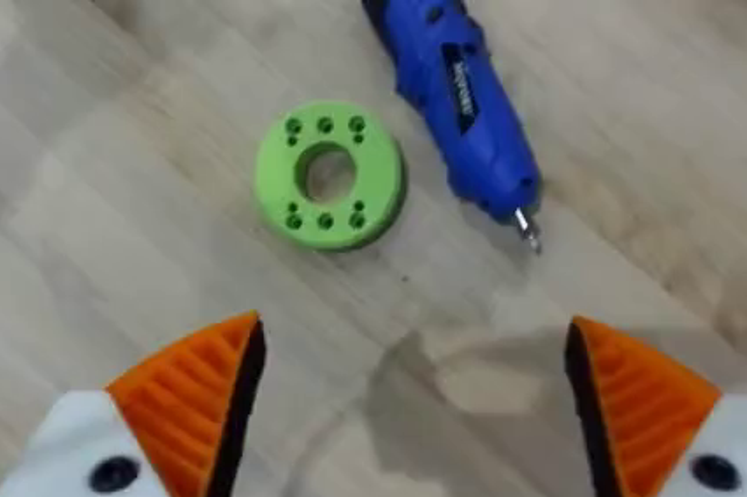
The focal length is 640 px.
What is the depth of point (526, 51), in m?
0.38
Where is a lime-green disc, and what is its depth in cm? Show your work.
Position in the image: (326, 125)
Edges: (329, 102), (329, 250)
Span in the image = 250 - 102 = 148 px
True span ≈ 8.7 cm
Distance = focal length · true span / span in the image = 640 · 8.7 / 148 = 37.6 cm
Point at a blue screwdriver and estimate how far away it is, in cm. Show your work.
Position in the image: (431, 34)
Edges: (433, 134), (511, 102)
Span in the image = √((511 - 433)² + (134 - 102)²) = 84 px
True span ≈ 4.5 cm
Distance = focal length · true span / span in the image = 640 · 4.5 / 84 = 34.3 cm
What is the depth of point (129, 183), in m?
0.41
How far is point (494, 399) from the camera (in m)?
0.38
